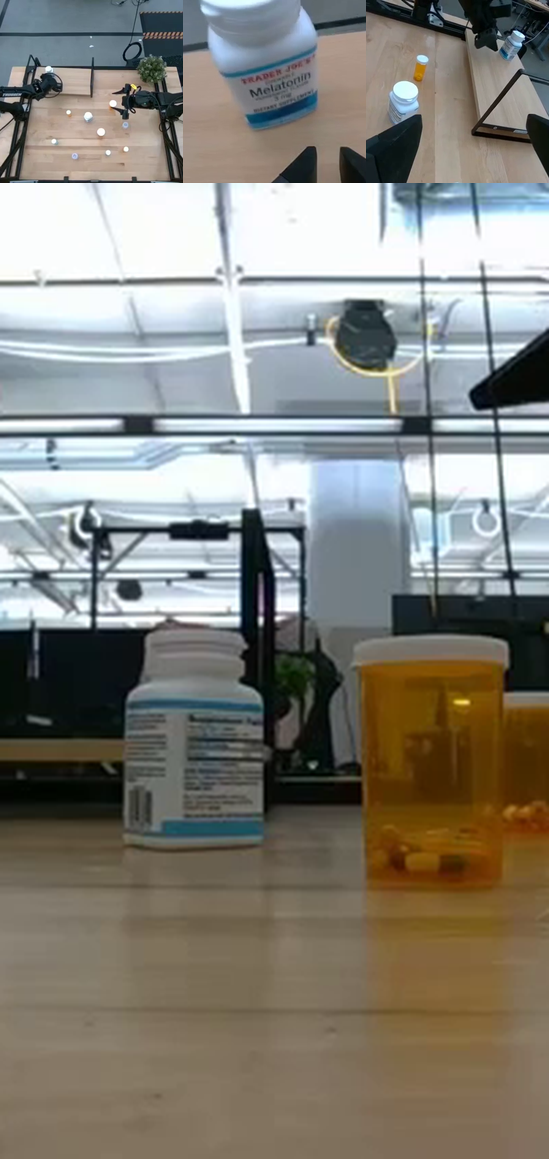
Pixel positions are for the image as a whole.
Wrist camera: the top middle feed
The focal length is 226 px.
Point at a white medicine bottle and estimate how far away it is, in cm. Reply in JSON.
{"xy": [263, 58], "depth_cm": 9.9}
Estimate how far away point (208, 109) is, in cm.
15.3
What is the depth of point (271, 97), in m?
0.120
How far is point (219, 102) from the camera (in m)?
0.156
